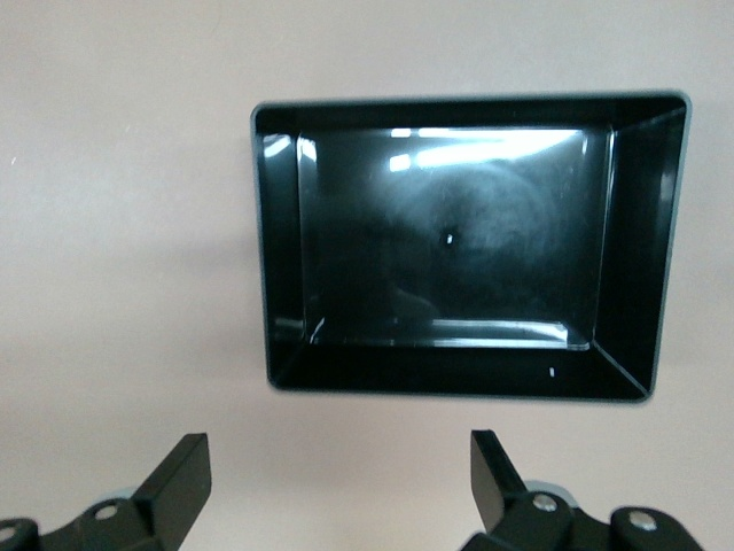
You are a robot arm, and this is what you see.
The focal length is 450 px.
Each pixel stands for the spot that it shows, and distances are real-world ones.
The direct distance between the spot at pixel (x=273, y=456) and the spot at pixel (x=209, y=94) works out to 40.1 cm.
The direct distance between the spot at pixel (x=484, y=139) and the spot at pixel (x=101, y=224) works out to 41.1 cm.
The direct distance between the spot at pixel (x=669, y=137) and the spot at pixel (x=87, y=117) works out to 53.5 cm.
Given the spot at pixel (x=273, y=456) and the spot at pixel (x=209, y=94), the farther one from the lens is the spot at pixel (x=273, y=456).
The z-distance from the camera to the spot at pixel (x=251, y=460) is 52.1 cm.
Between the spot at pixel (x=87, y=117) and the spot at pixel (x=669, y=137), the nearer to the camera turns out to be the spot at pixel (x=669, y=137).
